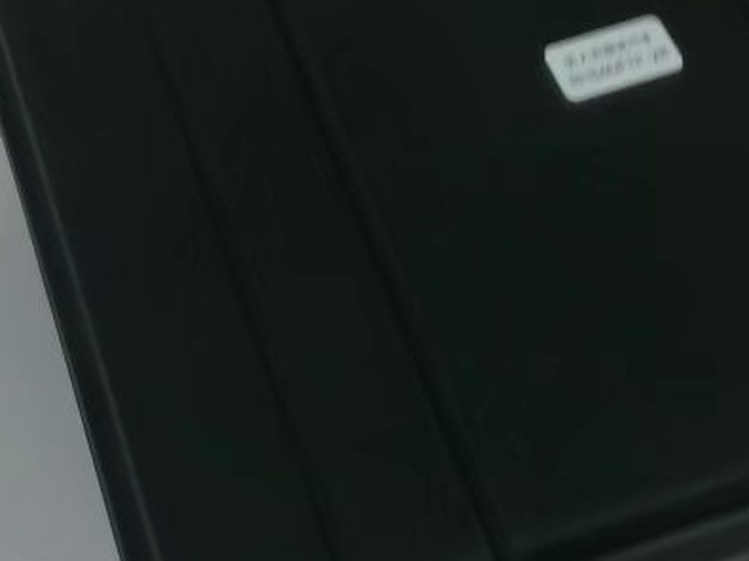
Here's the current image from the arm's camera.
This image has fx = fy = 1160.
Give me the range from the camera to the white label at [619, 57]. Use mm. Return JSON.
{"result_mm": 256}
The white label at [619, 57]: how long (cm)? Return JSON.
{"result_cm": 2.8}
